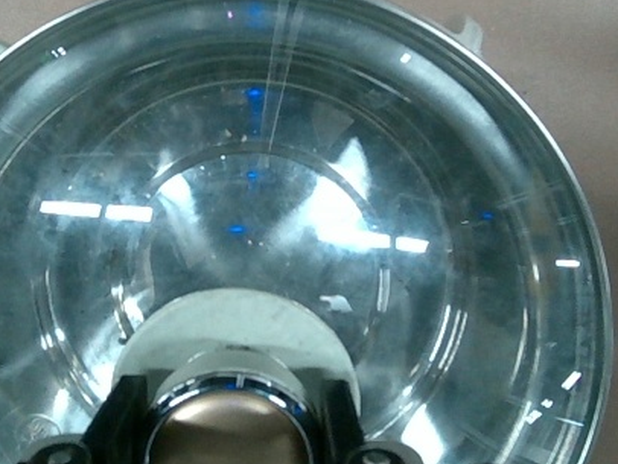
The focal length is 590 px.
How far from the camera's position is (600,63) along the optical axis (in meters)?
0.316

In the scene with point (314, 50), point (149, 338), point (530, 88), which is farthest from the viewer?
point (530, 88)

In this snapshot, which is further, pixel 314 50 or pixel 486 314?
pixel 486 314

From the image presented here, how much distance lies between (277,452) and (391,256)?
0.419 ft

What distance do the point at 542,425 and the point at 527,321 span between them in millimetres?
37

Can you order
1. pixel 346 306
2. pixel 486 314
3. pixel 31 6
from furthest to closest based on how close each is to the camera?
pixel 31 6, pixel 346 306, pixel 486 314

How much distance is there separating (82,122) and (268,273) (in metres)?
0.099

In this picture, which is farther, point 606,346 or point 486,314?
point 486,314

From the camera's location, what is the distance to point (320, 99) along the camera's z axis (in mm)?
224

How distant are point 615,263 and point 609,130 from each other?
7.4cm

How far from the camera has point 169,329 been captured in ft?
0.516

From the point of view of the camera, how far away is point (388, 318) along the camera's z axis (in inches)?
10.11

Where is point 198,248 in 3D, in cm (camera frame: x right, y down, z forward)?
(-4.9, 0.7, 25.8)

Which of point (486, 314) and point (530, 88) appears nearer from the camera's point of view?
point (486, 314)

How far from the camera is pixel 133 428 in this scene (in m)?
0.143

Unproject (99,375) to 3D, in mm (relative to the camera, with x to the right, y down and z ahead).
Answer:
(-91, 62, 252)

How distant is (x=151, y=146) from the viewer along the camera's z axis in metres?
0.239

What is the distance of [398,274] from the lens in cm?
25.3

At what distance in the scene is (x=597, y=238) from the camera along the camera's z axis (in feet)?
0.647

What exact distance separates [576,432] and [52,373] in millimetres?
202

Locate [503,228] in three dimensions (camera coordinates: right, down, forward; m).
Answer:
(0.070, -0.001, 0.218)

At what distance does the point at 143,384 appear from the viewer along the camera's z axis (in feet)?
0.504

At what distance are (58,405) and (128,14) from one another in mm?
161
